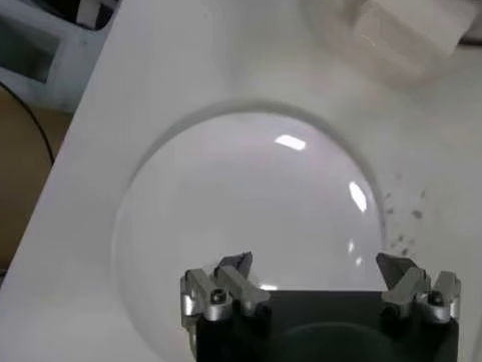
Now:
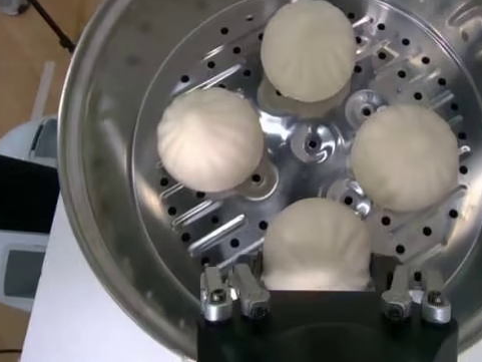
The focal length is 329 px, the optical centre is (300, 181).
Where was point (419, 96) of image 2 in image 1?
out of view
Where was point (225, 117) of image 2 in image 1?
out of view
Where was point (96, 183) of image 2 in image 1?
out of view
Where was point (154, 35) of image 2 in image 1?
out of view
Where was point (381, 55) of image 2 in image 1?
out of view
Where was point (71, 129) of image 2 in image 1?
out of view
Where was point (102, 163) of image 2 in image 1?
out of view
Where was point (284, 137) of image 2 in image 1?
out of view
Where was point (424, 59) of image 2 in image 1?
out of view
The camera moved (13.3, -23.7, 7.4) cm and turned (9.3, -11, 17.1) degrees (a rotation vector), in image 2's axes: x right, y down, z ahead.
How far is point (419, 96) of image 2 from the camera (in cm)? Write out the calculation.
In image 1: out of view, so can't triangulate
Depth by eye ≈ 26.7 cm
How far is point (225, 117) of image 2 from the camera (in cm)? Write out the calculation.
In image 1: out of view, so can't triangulate
Depth by eye ≈ 22.0 cm
